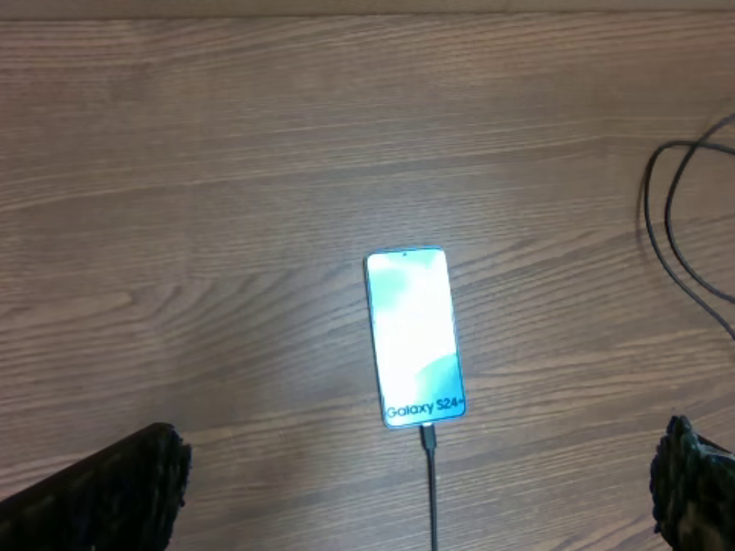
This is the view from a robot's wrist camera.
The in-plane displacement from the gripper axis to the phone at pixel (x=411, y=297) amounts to 0.6 inches to the left and 5.8 inches down.
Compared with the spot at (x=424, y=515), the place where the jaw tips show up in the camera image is higher.
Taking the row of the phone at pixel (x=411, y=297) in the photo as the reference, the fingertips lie below it.
